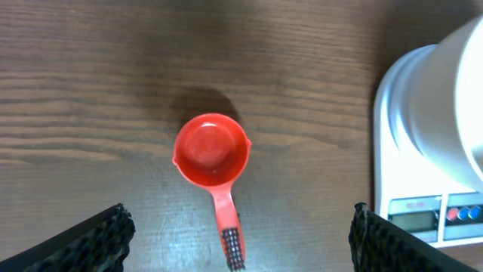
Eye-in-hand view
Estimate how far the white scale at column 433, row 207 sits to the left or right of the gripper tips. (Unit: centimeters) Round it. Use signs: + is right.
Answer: 21
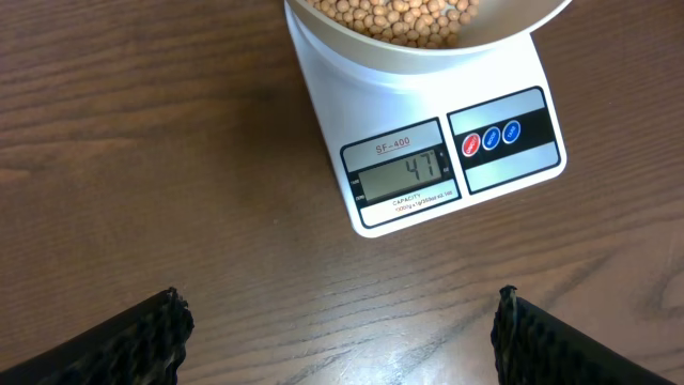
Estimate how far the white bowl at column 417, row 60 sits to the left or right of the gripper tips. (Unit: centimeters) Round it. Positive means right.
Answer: 3
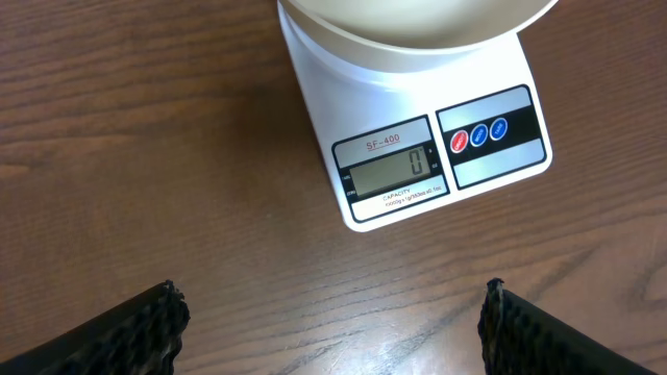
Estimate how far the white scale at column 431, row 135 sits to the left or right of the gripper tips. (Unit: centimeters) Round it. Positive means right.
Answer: 6
